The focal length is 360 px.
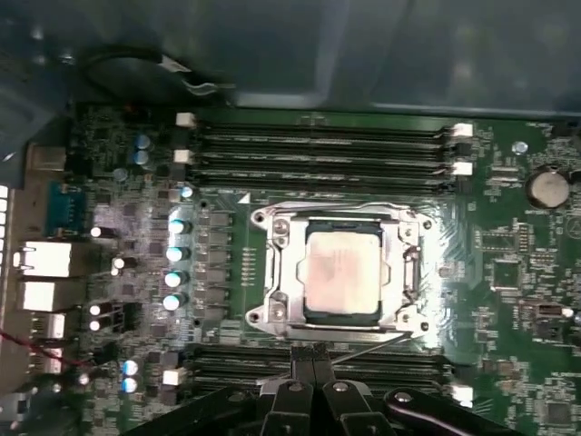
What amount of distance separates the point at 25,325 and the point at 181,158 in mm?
116

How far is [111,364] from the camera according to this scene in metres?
0.199

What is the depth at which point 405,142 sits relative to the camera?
0.665 feet

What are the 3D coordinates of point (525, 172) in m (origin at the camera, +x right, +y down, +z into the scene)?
(0.134, -0.028, 0.203)

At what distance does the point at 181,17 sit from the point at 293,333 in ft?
0.517

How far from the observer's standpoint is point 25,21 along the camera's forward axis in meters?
0.131

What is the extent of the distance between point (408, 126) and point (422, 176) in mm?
30

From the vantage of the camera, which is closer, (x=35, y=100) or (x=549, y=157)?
(x=35, y=100)

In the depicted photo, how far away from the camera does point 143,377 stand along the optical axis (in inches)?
7.79

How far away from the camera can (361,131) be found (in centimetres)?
20.3

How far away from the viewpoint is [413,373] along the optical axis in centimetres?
19.4

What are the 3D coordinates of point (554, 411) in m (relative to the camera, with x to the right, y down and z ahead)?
(0.145, 0.104, 0.195)

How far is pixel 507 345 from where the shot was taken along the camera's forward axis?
0.647ft

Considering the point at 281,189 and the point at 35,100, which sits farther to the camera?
the point at 281,189

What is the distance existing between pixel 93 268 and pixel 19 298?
0.116 ft

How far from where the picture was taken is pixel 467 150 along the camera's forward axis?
18.6 centimetres

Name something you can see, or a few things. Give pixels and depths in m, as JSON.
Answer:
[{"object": "board", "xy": [508, 263], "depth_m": 0.200}, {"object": "cpu", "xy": [342, 273], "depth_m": 0.192}, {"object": "cover", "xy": [283, 273], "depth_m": 0.196}]
